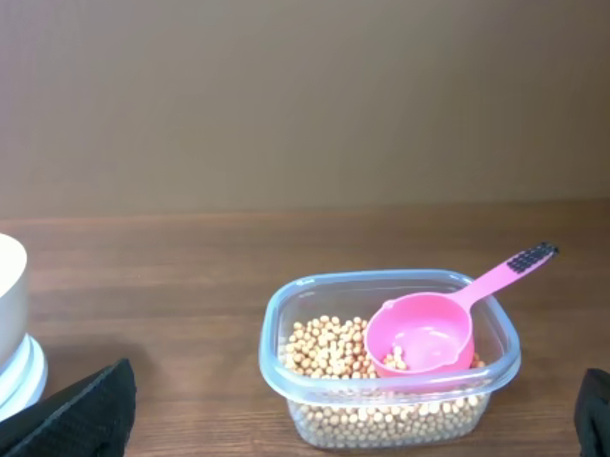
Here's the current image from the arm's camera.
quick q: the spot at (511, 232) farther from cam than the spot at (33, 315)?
yes
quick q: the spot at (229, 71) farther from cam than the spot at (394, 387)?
yes
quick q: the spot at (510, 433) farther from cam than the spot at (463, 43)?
no
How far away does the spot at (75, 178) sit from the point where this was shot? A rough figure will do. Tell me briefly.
Maybe 0.62 metres.
